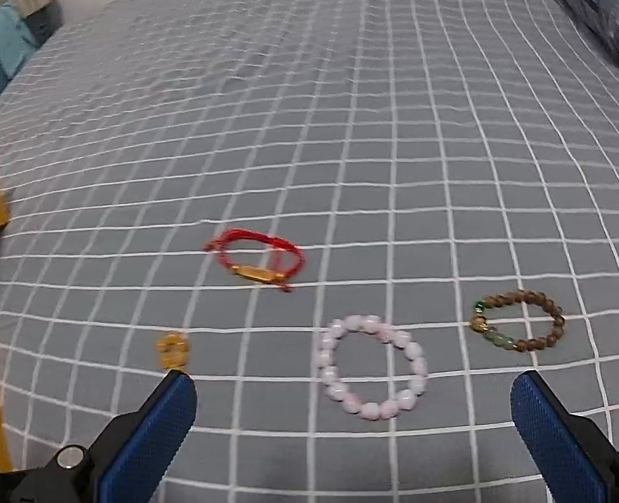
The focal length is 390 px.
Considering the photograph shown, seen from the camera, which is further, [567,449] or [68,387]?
[68,387]

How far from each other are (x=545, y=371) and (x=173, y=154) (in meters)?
0.435

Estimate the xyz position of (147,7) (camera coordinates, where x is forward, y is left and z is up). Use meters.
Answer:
(0.829, 0.450, 0.642)

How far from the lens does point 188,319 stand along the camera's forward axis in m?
0.285

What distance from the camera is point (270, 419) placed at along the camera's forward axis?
230 mm

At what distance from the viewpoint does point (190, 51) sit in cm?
66.0

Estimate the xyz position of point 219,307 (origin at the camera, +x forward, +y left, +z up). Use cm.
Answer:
(28.8, 6.9, -4.2)

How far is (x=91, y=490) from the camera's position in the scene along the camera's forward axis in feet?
0.194

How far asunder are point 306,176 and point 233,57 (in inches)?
14.55

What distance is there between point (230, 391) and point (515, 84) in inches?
20.20

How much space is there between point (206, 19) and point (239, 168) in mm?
574

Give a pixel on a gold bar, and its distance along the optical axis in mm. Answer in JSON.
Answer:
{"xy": [256, 255], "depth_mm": 317}

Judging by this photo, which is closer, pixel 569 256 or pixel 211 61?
pixel 569 256

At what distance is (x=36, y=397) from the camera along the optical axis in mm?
258

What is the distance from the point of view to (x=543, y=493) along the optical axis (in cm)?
17.0

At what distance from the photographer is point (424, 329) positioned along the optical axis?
9.93 inches

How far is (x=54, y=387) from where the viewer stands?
262mm

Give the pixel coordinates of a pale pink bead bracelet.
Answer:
[371,365]

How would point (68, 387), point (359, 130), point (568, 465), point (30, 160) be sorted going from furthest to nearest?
point (30, 160)
point (359, 130)
point (68, 387)
point (568, 465)

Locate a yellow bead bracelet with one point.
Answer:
(173, 350)
